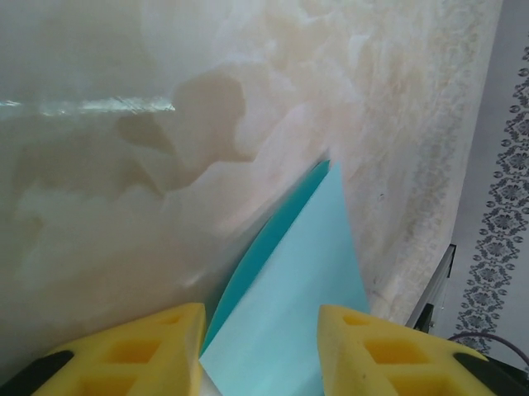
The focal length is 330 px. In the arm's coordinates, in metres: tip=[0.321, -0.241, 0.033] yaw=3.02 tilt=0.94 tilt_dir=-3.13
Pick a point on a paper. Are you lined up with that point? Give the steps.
Paper: at (261, 354)
Spot straight below the gripper: (216, 296)
Error right in the image ≈ 0.026 m
Error up in the image ≈ -0.047 m
Image right, in the arm's axes = (cos(yaw), sin(yaw)) = (cos(3.02), sin(3.02)) = (-0.993, 0.121)
Image up, in the arm's axes = (-sin(yaw), cos(yaw)) = (-0.121, -0.993)
Move = error right × image right + error up × image up = 0.026 × (-0.993, 0.121) + (-0.047) × (-0.121, -0.993) = (-0.020, 0.050) m
New position = tip + move = (0.321, -0.241) + (-0.020, 0.050) = (0.301, -0.191) m
Length of the move = √((-0.020)² + 0.050²) = 0.054 m
Lined up (within 0.02 m)? 0.054 ≥ 0.02, so no
